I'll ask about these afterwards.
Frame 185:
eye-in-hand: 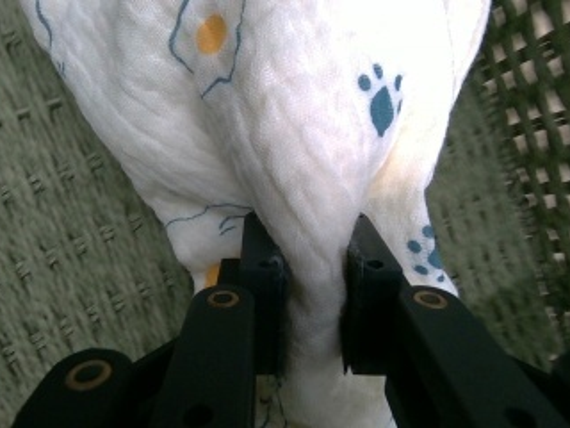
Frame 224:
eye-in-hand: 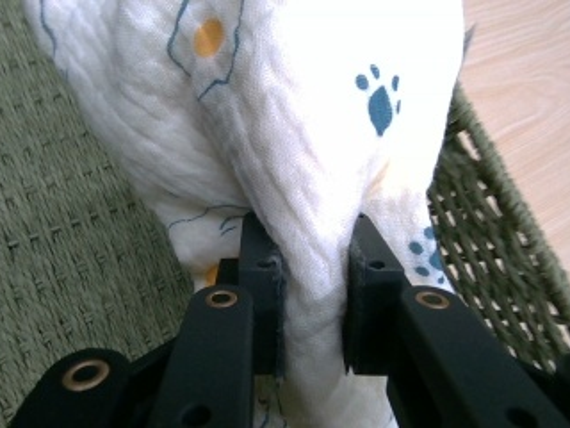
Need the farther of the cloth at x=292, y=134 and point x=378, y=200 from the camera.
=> point x=378, y=200
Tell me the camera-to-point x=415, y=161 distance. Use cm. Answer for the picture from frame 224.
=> 11.0
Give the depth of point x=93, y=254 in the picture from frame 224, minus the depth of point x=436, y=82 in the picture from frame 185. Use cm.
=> 10.1
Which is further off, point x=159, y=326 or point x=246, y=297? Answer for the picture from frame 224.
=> point x=159, y=326
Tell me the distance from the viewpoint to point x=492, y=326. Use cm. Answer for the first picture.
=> 18.3
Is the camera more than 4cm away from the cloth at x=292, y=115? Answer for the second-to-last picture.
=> Yes.
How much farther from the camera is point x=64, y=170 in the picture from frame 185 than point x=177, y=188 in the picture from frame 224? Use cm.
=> 3.7
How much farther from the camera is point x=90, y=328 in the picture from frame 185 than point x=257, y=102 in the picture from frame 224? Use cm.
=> 5.9
